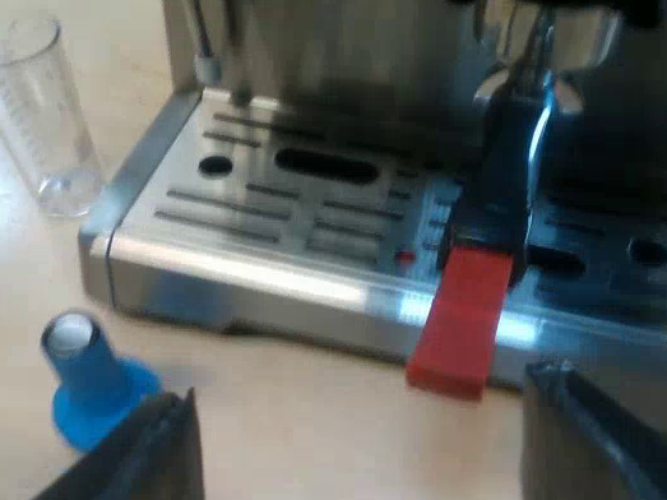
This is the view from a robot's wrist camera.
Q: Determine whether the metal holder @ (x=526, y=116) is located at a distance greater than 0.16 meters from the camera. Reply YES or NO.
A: YES
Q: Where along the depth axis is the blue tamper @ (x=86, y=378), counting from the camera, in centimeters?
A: Approx. 33.3 centimeters
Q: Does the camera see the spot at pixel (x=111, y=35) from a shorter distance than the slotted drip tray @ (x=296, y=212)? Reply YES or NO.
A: NO
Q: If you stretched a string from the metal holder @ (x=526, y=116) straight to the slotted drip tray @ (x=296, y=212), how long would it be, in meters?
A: Approx. 0.145 meters
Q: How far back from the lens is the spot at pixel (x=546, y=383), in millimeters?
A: Approx. 108 millimeters
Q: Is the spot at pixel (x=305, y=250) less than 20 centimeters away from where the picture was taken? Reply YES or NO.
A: NO
